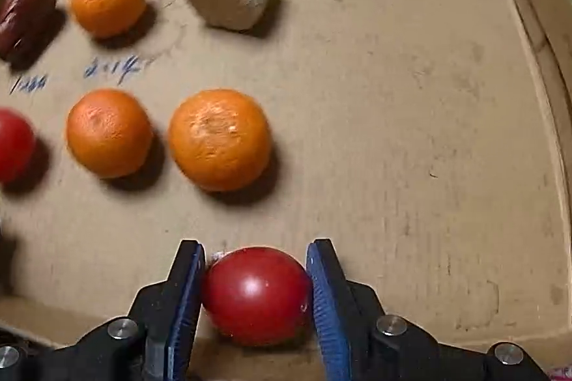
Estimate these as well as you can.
Prompt: So to get the shallow cardboard tray at (425, 73) to the red tomato at (255, 290), are we moving it closer to the camera or farther from the camera?
Options: farther | closer
Response: closer

Prompt: Is the mandarin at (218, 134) less than 8 cm wide from edge to edge?
Options: No | Yes
Response: Yes

Prompt: Given that the red tomato at (255, 290) won't move, must the shallow cardboard tray at (425, 73) go left or right to reach it?
Options: right | left
Response: left

Prompt: Down or up: in the picture, where is the red tomato at (255, 290) compared with the mandarin?
Options: up | down
Response: down

Prompt: The mandarin is the destination. Which way should the shallow cardboard tray at (425, 73) be pushed: left or right?
Options: right | left
Response: left

